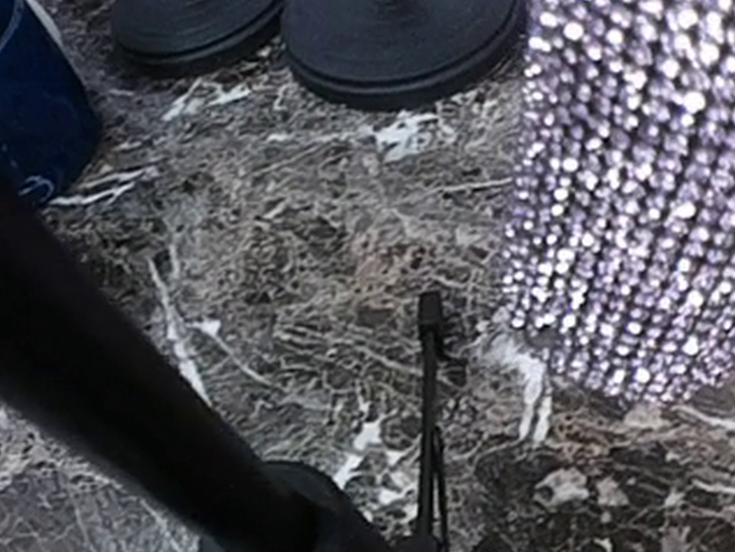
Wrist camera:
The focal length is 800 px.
What is the direct line distance between the spot at pixel (205, 96) and the spot at pixel (205, 311)?
A: 12.1 centimeters
B: 7.5 centimeters
Answer:
A
What's the camera's distance to the spot at pixel (504, 77)?
A: 61.1 centimeters
B: 17.6 centimeters
C: 9.4 centimeters
D: 32.8 centimeters
Answer:
D
Is the spot at pixel (151, 179) nearer to the point the photo was taken from than the spot at pixel (205, 311)?
A: Yes
B: No
Answer:
B
